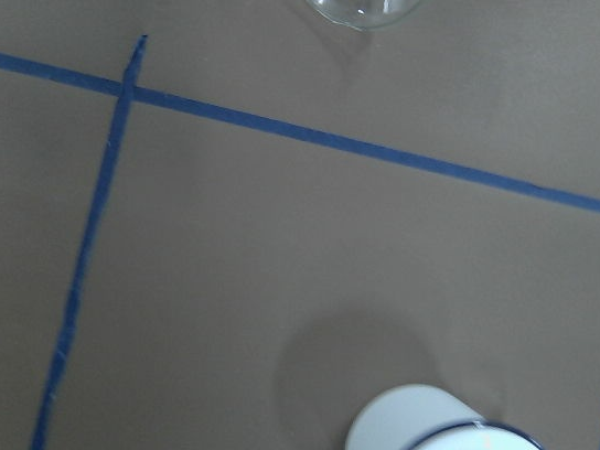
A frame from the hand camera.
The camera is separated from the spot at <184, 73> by 35 cm.
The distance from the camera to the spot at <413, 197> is 37 cm.
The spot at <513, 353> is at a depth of 37 cm.
